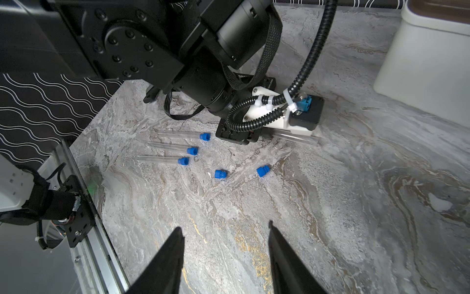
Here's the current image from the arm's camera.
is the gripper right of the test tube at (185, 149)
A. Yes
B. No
A
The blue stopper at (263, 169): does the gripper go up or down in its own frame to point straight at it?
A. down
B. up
A
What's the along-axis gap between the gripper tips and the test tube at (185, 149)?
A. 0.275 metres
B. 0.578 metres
A
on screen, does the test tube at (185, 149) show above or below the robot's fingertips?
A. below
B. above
B
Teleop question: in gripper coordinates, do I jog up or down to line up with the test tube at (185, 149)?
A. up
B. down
B
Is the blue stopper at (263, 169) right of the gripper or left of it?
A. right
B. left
A
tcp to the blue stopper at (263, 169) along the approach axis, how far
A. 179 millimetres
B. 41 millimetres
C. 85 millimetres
A
